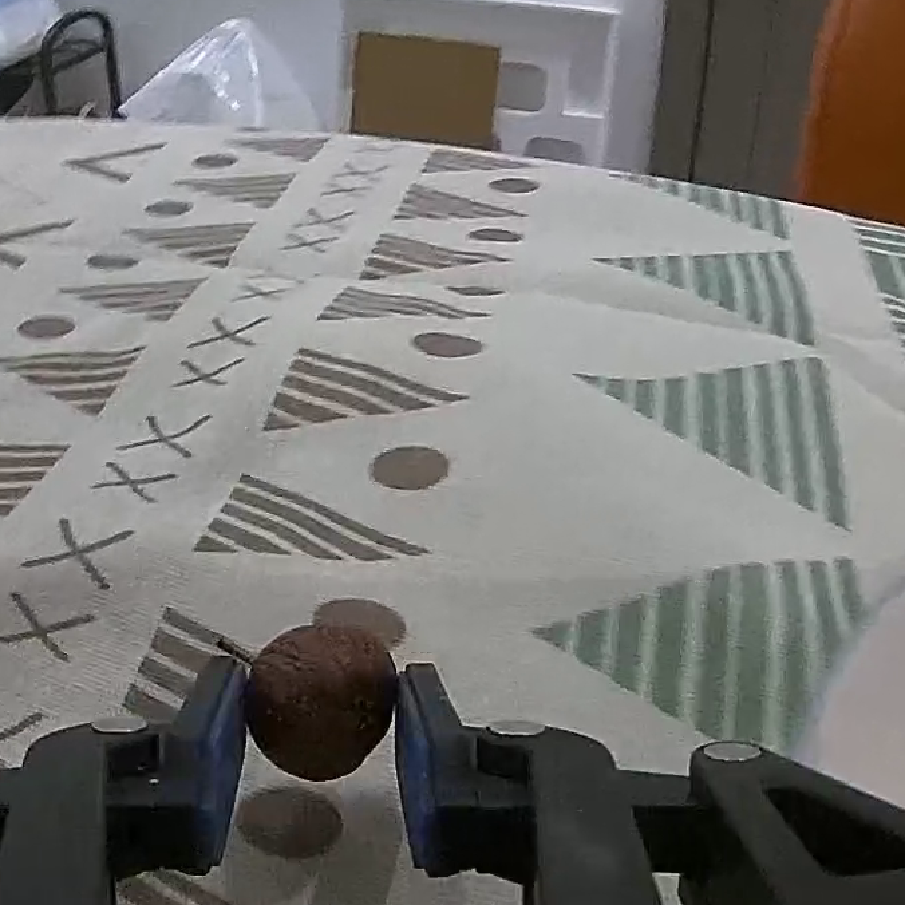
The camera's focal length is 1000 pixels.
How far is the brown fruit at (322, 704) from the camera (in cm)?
13.9
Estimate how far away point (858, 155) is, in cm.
48.3
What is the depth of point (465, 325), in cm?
28.5
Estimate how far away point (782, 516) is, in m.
0.22
